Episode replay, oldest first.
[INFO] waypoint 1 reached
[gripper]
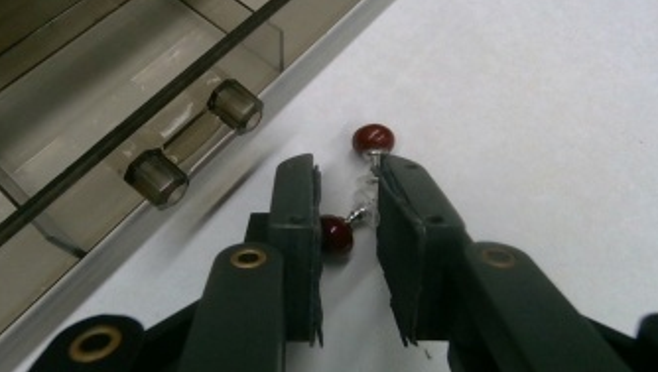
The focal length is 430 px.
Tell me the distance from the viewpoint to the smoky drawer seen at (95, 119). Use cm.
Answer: about 11 cm
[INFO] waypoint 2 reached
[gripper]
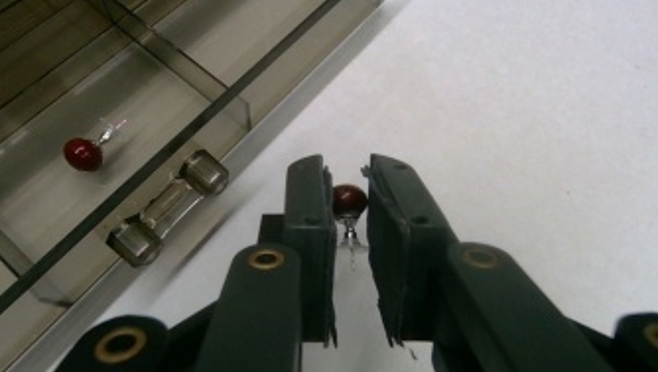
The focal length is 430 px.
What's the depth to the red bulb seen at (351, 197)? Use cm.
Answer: about 9 cm
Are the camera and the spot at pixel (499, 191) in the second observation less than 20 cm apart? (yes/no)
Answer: yes
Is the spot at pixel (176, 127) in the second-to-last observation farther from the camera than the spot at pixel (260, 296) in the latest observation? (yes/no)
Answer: yes
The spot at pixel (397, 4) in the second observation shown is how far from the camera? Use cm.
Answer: about 17 cm
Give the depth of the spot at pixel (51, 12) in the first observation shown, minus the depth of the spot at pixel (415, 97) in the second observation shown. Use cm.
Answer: -3 cm
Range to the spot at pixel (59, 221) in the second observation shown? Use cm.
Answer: about 12 cm
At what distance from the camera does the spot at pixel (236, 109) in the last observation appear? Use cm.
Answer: about 12 cm
